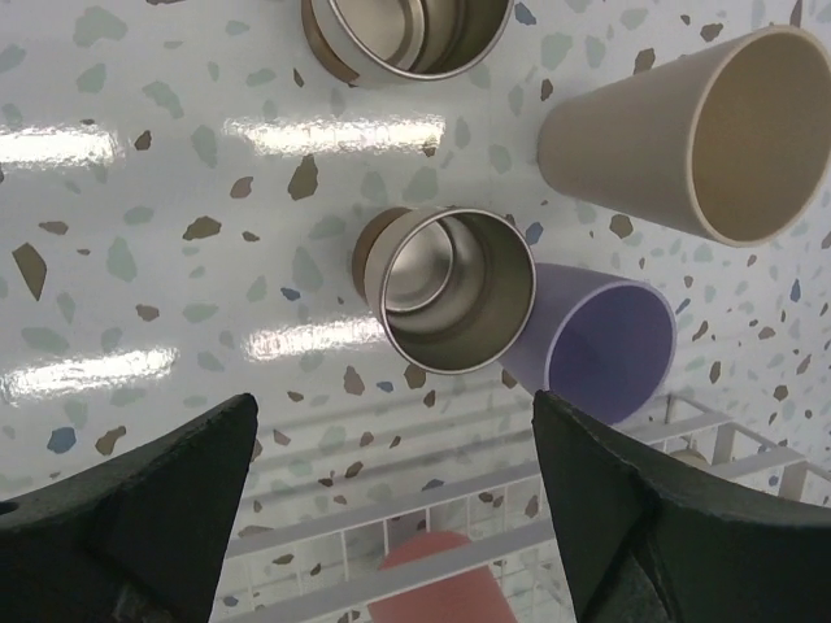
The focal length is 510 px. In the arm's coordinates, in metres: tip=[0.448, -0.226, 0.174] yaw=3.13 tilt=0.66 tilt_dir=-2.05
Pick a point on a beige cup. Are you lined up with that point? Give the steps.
Beige cup: pixel (708, 146)
Going straight down, the gripper lands at: (314, 291)
Error right in the picture ~ 0.196 m
Error up in the picture ~ 0.081 m
Picture right, in the arm's axes = (cos(yaw), sin(yaw)) = (cos(3.13), sin(3.13)) = (-1.000, 0.012)
Picture up, in the arm's axes = (-sin(yaw), cos(yaw)) = (-0.012, -1.000)
Move = error right * picture right + error up * picture up = 0.196 * (-1.000, 0.012) + 0.081 * (-0.012, -1.000) = (-0.197, -0.079) m
New position = tip + move = (0.448, -0.226) + (-0.197, -0.079) = (0.251, -0.305) m
Length of the move = sqrt((-0.197)**2 + (-0.079)**2) = 0.212 m
Lined up (within 0.02 m)? 0.212 >= 0.02, so no
